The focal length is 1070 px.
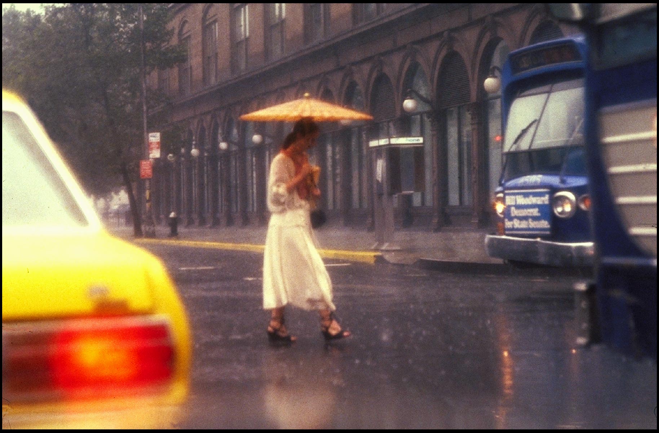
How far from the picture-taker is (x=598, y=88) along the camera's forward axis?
411 cm

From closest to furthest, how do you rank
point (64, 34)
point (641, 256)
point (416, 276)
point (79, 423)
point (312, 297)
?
1. point (79, 423)
2. point (641, 256)
3. point (312, 297)
4. point (416, 276)
5. point (64, 34)

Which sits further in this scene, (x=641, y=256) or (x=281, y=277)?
(x=281, y=277)

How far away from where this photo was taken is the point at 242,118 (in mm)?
11180

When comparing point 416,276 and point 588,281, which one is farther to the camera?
point 416,276

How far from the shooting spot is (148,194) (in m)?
36.5

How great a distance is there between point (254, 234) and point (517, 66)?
914 inches

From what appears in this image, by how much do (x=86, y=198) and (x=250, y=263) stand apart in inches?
654

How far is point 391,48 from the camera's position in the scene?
30.5m

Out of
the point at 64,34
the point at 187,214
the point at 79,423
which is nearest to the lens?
the point at 79,423

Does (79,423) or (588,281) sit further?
(588,281)

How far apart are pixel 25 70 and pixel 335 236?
1188 cm

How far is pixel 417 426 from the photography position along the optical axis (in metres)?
5.09

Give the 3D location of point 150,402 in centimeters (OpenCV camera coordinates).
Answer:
(-39, 41, 233)

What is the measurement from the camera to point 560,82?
11.7m

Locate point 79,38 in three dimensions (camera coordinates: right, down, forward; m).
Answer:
(-8.53, -6.09, 36.41)

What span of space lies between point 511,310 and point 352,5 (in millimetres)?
22718

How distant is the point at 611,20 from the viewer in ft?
13.2

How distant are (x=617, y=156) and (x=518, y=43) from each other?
21.0 metres

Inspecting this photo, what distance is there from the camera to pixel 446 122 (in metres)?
28.4

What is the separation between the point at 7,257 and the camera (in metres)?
2.37

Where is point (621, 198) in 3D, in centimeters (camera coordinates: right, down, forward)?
(110, -7, 403)

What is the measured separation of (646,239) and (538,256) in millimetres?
7570
